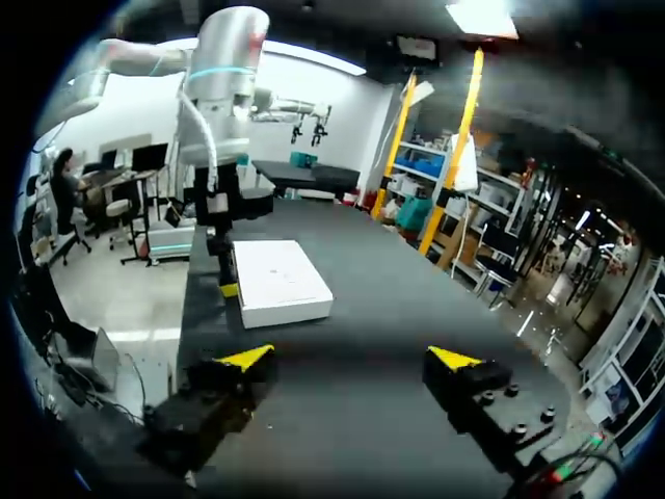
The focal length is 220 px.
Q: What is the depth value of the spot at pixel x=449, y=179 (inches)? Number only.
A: 28.7
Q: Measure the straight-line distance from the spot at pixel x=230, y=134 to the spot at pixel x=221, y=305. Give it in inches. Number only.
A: 10.1
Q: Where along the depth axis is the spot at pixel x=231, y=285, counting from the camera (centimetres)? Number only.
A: 28.7
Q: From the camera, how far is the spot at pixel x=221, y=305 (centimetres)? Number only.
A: 30.9
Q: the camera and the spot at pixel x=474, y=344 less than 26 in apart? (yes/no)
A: Yes
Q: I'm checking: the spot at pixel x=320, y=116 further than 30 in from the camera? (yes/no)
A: Yes
